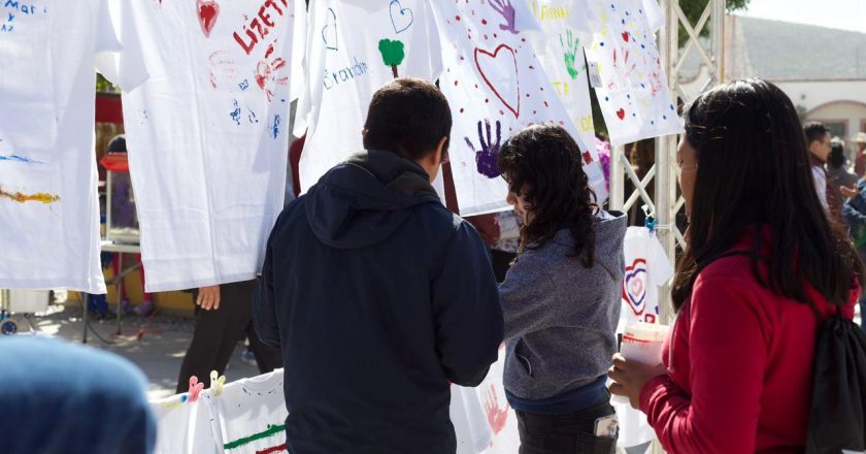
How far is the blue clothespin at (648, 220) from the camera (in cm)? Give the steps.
Edges: (647, 205), (651, 232)
Actual span: about 14.4 cm
Apparent span = sqrt((651 - 647)^2 + (232 - 205)^2) = 27 px
Focal length: about 910 px
Distance from the camera = focal length * actual span / apparent span = 910 * 14.4 / 27 = 485.3 cm
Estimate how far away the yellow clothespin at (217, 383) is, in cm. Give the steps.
Edges: (215, 370), (214, 396)
Actual span: about 8.2 cm
Apparent span = sqrt((215 - 214)^2 + (396 - 370)^2) = 26 px
Distance from the camera = focal length * actual span / apparent span = 910 * 8.2 / 26 = 287.0 cm
